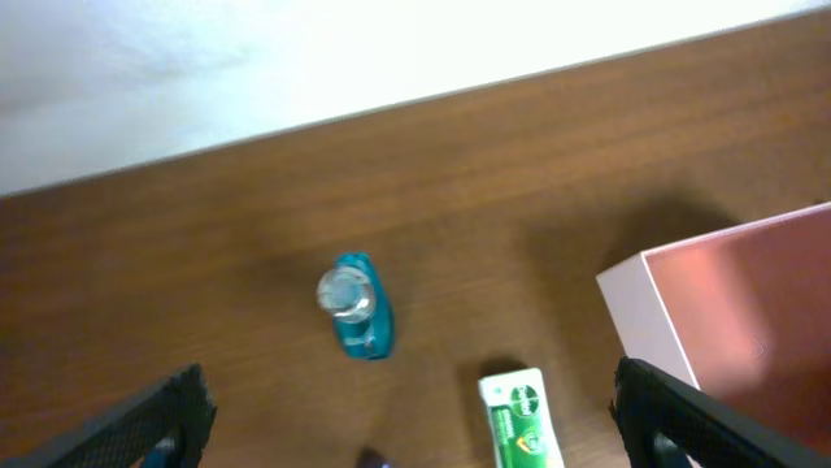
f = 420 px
How far vertically does the green Dettol soap pack sit from the gripper's forward line, in the gripper's own frame (centimetres)? Answer: Down: 22cm
What forward advance puts the fingertips level with the blue mouthwash bottle (centimetres)? Answer: 15cm
Does reaching the blue mouthwash bottle mean moving the hand left or right? Answer: Left
what's the side-to-side gap from the fingers to the green Dettol soap pack
Measure in centimetres. Answer: Right: 9cm
how far in front of the tool tip is the green Dettol soap pack, along the approach
Measure in centimetres. Answer: 21cm
